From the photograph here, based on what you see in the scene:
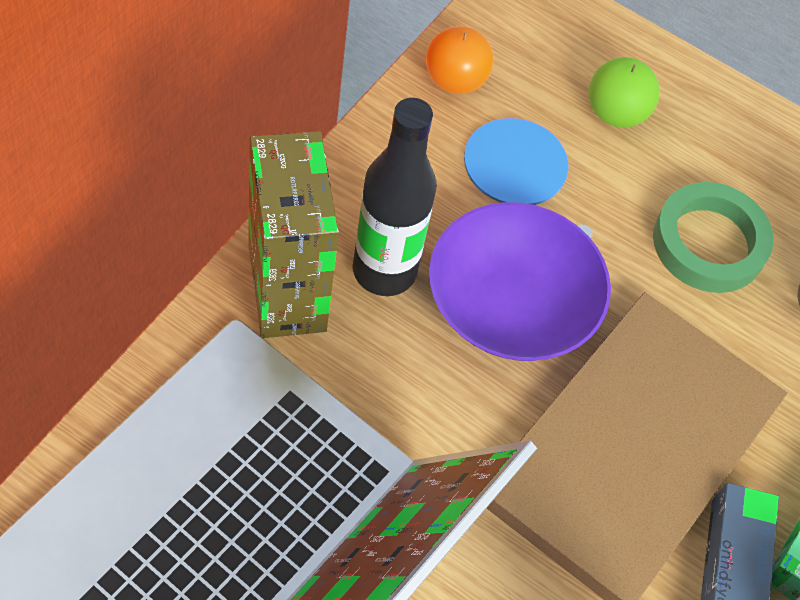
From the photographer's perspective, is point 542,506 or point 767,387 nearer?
point 542,506

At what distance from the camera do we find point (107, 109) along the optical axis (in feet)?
4.324

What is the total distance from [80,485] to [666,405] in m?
0.499

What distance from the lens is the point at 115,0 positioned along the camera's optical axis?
121.7 cm

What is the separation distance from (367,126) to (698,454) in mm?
448

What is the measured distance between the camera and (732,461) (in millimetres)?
1138

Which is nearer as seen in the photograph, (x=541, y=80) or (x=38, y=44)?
(x=38, y=44)

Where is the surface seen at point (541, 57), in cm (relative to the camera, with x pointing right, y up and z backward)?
(14.5, 24.9, -137.2)

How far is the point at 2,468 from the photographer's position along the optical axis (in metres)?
1.589

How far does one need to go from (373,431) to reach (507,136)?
0.351 metres

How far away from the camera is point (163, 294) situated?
1721 mm

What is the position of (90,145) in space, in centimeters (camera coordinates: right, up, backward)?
(-30.8, 15.4, -132.9)

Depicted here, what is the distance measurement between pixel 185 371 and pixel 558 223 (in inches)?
14.35

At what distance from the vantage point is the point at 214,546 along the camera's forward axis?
41.93 inches

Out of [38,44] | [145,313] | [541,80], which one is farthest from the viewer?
[145,313]

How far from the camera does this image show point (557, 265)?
1.234 m

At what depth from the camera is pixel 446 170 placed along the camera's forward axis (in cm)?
128.8
